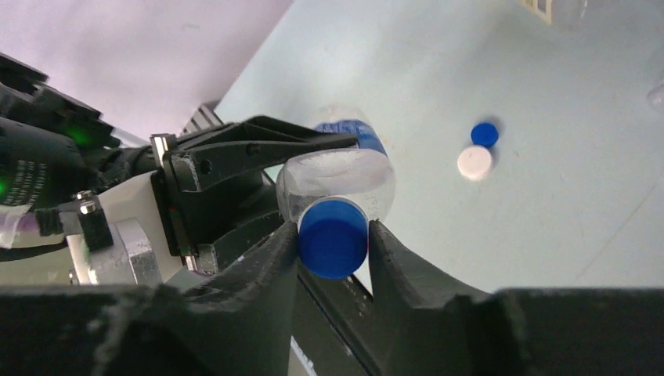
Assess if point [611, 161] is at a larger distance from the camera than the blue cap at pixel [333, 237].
yep
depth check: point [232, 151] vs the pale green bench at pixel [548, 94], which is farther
The pale green bench at pixel [548, 94] is the farther one.
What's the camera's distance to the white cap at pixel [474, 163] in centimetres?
Somewhere near 39.8cm.
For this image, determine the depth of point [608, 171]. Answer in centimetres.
33.6cm from the camera.
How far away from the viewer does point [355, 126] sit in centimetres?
The camera is 25.6cm from point [355, 126].
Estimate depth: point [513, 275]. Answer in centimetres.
It's 35.4cm away.
